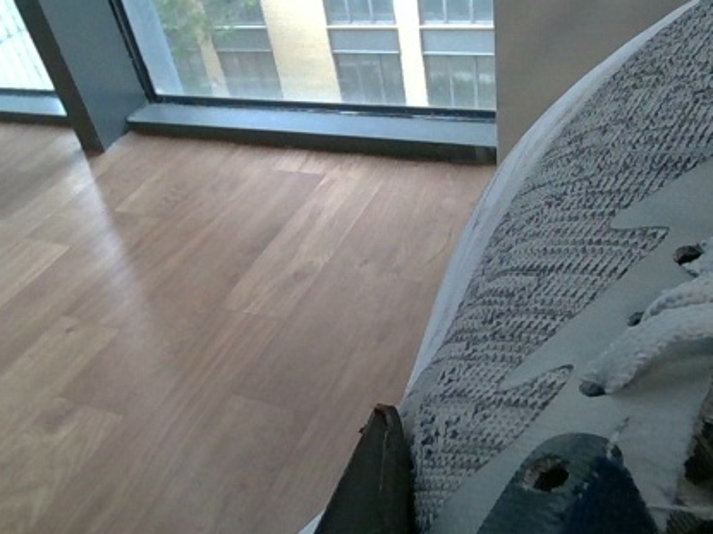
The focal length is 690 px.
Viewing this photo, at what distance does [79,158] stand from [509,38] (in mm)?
1208

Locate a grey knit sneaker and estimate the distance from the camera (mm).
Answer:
(600, 189), 106 mm

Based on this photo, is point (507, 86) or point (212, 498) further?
point (212, 498)

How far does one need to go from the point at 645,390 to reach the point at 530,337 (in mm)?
17

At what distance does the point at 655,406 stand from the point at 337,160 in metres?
1.235

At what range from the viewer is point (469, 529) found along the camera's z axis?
0.230 feet

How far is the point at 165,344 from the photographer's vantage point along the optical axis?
3.093 ft

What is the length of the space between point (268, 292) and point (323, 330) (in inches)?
5.11

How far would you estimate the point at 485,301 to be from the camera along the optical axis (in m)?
0.100

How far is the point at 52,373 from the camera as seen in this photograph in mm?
932

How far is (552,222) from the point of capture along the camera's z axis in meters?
0.106

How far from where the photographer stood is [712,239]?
0.292ft

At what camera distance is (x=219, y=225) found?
1.178 metres

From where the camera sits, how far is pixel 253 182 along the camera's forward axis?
127.7cm

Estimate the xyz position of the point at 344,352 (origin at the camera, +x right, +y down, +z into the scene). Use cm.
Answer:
(-1.6, 11.0, 87.2)

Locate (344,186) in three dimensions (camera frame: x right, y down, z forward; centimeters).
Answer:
(-2.1, -14.1, 120.6)

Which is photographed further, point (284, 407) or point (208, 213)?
point (208, 213)

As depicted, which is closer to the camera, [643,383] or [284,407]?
[643,383]
